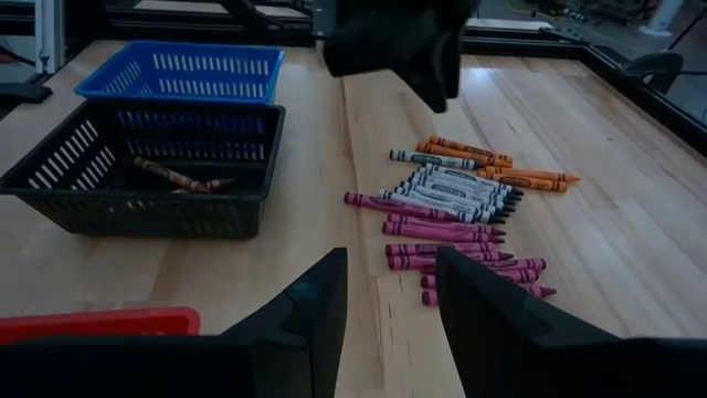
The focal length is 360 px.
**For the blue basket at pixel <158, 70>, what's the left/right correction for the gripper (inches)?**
Left: 8.6 in

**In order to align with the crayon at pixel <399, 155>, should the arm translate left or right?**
Right

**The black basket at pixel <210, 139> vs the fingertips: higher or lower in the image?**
Higher

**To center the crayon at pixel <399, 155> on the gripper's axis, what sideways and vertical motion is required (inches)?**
Right: 1.1 in / down: 0.9 in

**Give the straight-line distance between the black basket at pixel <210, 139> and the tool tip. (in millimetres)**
242 mm

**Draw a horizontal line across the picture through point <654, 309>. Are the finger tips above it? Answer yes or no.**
Yes

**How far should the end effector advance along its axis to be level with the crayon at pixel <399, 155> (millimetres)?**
235 mm

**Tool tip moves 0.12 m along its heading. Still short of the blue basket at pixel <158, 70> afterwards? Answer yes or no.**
Yes

